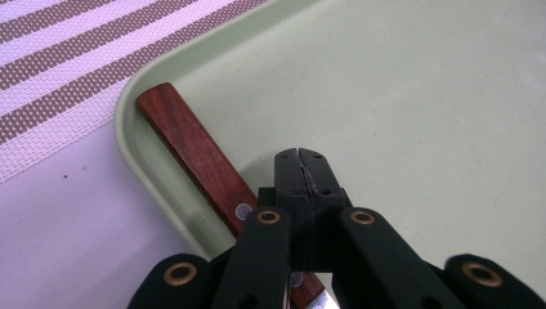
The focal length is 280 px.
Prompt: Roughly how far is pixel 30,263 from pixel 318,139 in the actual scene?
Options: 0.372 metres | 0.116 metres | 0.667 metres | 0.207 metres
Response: 0.116 metres

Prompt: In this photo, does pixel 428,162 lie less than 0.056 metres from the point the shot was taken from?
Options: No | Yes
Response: No

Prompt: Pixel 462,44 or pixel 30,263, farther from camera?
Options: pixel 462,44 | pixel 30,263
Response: pixel 462,44

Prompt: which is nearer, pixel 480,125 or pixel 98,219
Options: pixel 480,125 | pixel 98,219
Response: pixel 98,219

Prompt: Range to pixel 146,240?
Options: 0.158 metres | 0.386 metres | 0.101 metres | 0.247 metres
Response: 0.101 metres

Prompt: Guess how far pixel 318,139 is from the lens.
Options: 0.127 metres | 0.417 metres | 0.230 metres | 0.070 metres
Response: 0.127 metres

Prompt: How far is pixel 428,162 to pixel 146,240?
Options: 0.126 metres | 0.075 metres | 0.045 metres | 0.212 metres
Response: 0.126 metres

